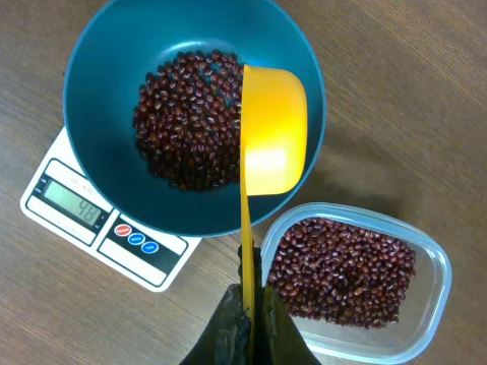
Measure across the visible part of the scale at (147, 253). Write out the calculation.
Real size ≈ 15.4 cm
Opposite edges: (39, 167), (181, 268)
Size in pixels = √((181 − 39)² + (268 − 167)²) = 174 px
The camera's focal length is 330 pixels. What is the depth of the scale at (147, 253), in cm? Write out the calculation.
Depth = focal length × real size ÷ size in pixels = 330 × 15.4 ÷ 174 = 29.2 cm
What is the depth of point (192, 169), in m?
0.27
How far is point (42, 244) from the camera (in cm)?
31.1
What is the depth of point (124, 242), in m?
0.30
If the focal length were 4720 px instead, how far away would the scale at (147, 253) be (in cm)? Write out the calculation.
Depth = focal length × real size ÷ size in pixels = 4720 × 15.4 ÷ 174 = 417.7 cm
